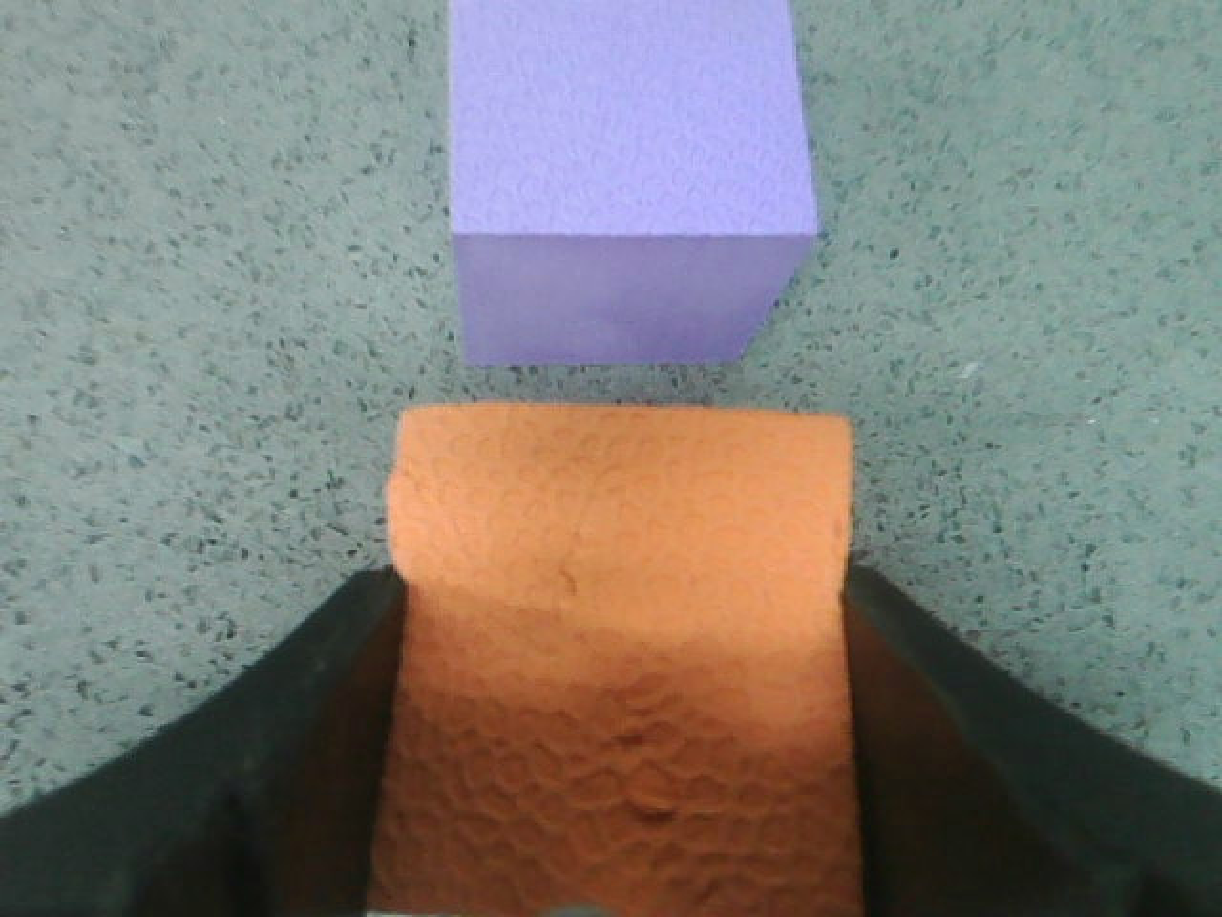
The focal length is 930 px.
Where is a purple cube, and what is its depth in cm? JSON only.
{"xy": [634, 220], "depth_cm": 15.1}
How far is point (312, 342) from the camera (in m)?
0.203
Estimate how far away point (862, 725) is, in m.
0.101
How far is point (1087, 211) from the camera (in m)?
0.232
